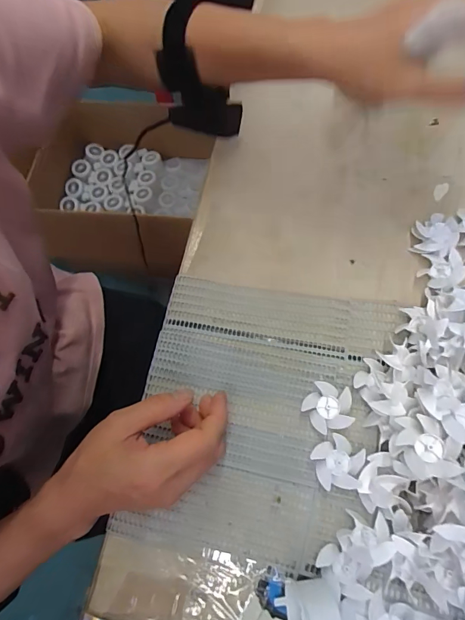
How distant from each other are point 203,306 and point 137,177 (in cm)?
87.6

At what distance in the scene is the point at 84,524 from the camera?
275 mm

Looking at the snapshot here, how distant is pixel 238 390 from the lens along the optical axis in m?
0.327

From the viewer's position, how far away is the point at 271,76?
12.52 inches

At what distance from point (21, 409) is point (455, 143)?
0.485m

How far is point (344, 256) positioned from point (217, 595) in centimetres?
29.8

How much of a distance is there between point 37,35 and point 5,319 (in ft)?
0.661

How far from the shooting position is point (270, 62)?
11.99 inches

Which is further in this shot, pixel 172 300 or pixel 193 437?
pixel 172 300

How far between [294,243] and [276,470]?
0.684 feet

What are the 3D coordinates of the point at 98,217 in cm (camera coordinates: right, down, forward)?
(-31.3, -21.6, 89.1)

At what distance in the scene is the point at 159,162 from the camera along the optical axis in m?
1.129

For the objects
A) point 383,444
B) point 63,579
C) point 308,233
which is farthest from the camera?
point 63,579

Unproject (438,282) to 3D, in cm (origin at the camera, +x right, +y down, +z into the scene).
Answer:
(18.1, -2.4, 33.6)

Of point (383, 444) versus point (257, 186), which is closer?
point (383, 444)

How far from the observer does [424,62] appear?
0.260 m

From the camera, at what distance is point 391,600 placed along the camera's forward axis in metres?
0.268

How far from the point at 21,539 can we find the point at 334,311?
0.965 feet

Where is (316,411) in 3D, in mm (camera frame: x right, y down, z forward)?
(68, 82, 310)

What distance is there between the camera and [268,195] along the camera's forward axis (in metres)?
0.395

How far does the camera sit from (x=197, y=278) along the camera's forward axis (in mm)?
362

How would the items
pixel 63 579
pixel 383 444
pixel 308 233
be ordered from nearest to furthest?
pixel 383 444, pixel 308 233, pixel 63 579

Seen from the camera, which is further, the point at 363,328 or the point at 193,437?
the point at 363,328
